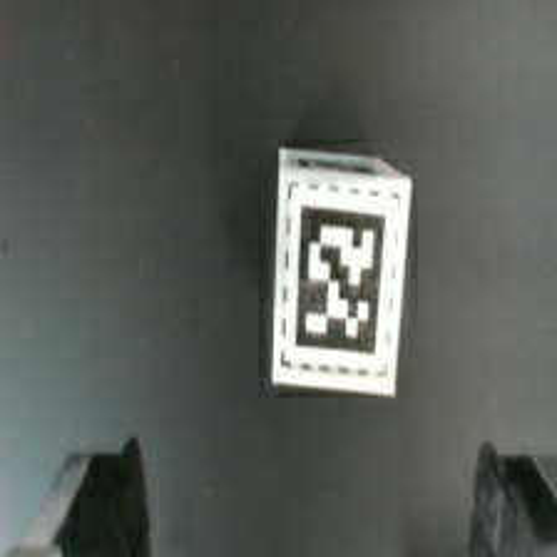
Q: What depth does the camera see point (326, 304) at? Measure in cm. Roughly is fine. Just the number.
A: 10
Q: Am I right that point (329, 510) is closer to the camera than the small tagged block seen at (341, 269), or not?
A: Nope
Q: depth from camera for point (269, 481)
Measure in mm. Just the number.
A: 136
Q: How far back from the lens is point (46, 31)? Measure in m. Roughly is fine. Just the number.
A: 0.11
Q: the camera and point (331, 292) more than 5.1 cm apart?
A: Yep
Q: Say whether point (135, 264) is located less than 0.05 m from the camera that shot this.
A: Nope
